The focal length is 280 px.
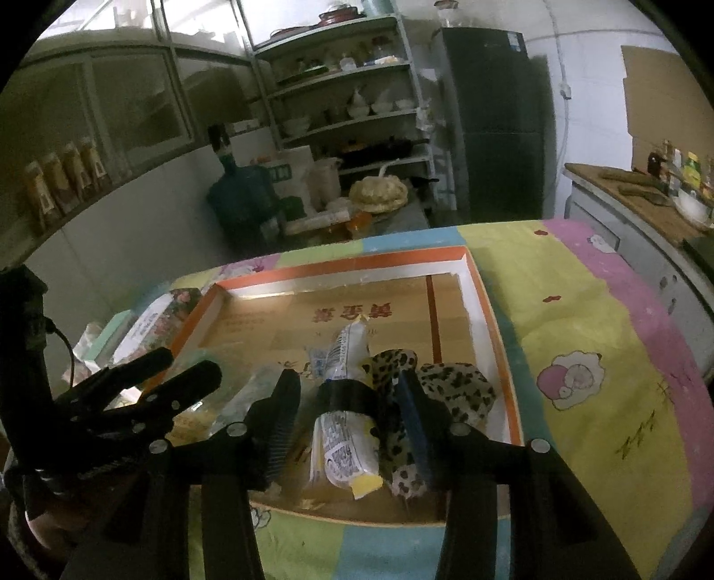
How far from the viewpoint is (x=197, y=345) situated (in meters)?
0.28

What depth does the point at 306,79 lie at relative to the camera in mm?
1326

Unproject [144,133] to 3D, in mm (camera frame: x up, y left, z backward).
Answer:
(638, 773, -650)

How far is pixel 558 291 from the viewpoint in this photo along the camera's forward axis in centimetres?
20.7

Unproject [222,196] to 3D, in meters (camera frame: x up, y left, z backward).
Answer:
(0.402, 0.482, -0.891)

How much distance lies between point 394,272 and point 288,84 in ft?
6.05

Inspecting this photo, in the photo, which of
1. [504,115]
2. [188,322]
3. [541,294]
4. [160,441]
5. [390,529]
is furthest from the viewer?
[504,115]

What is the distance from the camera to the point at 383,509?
123 mm

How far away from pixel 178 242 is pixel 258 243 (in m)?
0.32

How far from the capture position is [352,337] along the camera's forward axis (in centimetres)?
16.5

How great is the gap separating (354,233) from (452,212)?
4.541 ft

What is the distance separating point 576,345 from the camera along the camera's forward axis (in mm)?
161

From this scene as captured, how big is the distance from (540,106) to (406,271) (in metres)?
1.90

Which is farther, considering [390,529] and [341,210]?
[341,210]

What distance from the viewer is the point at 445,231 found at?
13.58 inches

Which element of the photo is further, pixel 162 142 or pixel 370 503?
pixel 162 142

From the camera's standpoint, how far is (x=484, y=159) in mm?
1409

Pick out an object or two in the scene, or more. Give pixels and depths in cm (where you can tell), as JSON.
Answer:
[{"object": "counter", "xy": [580, 321], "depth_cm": 17.4}, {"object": "clear snack bag", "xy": [348, 444]}]
